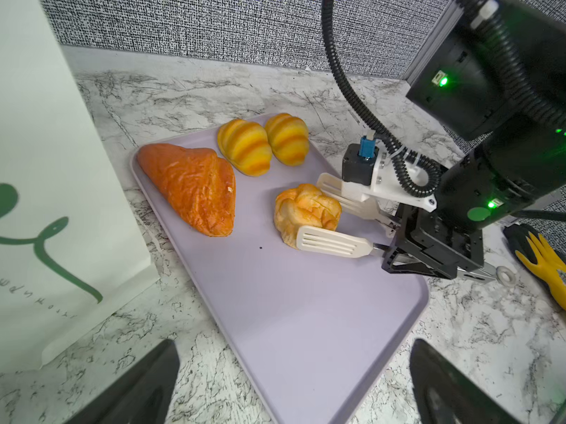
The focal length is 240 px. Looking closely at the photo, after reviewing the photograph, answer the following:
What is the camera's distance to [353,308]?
29.7 centimetres

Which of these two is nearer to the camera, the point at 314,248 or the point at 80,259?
the point at 80,259

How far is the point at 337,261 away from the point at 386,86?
21.58 inches

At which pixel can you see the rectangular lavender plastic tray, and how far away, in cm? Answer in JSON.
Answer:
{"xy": [290, 311], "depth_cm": 27.4}

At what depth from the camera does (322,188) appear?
32.6 cm

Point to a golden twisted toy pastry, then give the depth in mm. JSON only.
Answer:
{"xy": [304, 211], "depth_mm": 299}

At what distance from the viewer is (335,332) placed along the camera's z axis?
10.87 inches

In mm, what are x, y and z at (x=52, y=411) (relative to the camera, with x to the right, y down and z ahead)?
(-182, 147, 191)

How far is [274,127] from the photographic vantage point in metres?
0.374

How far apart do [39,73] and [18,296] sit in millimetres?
127

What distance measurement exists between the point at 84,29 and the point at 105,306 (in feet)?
1.450

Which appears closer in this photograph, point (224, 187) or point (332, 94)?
point (224, 187)

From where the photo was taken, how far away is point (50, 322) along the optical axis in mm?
175

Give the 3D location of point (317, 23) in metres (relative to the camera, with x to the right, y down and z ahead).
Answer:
(0.079, -0.391, 0.532)

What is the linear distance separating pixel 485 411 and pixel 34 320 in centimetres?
24.2

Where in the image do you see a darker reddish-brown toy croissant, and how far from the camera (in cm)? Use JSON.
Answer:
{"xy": [196, 186], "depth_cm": 27.3}

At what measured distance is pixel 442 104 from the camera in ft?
0.552

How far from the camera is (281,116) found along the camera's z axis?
0.382 metres

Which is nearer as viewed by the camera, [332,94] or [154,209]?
[154,209]

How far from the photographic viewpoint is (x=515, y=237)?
44.8 centimetres
